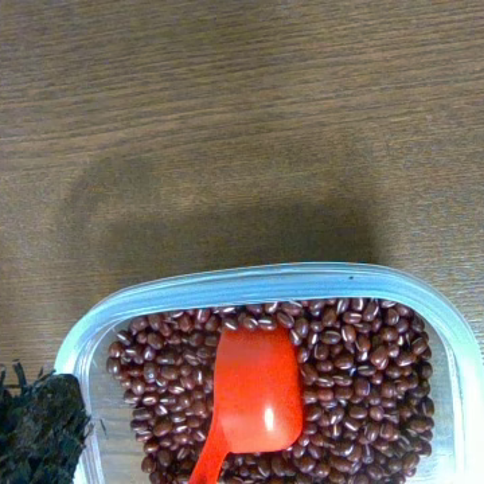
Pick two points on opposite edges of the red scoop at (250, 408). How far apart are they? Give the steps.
Real size ≈ 3.7 cm
Opposite edges: (212, 400), (303, 419)
Size in pixels = √((303 − 212)² + (419 − 400)²) = 93 px
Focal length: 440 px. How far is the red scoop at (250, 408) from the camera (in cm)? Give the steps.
Distance from the camera = focal length × real size ÷ size in pixels = 440 × 3.7 ÷ 93 = 17.5 cm
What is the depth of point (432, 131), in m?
0.214
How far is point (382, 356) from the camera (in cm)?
17.3
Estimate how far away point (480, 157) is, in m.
0.213
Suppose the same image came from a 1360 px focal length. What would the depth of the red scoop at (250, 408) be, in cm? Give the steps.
Distance from the camera = focal length × real size ÷ size in pixels = 1360 × 3.7 ÷ 93 = 54.1 cm
